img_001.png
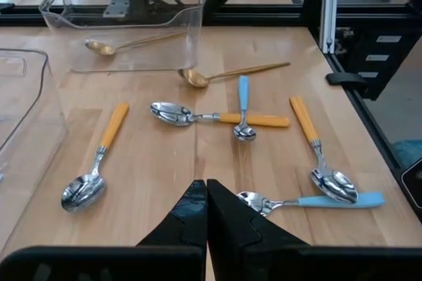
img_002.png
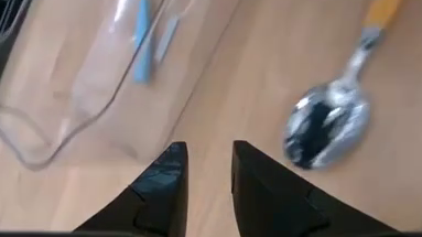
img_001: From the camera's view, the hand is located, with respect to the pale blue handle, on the left.
